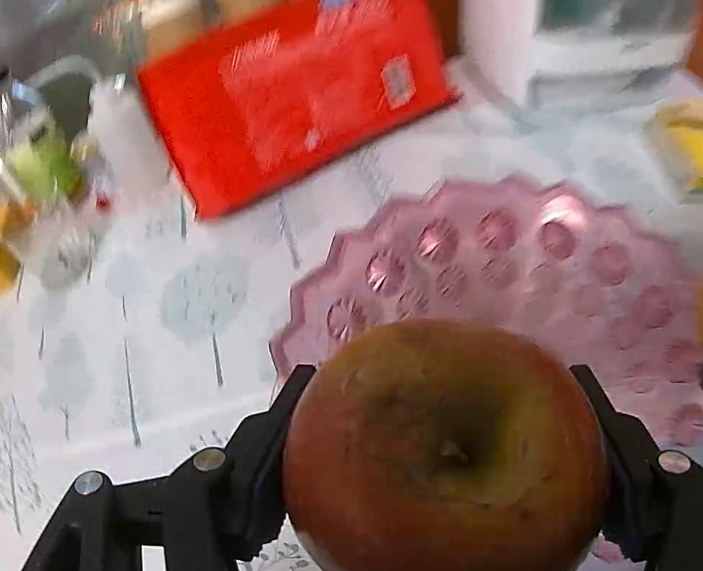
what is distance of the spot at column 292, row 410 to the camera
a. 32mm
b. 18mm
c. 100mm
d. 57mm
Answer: c.
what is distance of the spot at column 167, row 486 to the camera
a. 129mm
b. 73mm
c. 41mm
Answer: b.
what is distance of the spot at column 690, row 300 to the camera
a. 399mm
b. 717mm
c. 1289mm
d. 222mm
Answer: d.
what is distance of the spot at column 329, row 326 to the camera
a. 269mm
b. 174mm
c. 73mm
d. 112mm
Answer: a.
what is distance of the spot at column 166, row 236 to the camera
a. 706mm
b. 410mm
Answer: b.
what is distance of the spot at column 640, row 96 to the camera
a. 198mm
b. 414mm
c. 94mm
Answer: b.
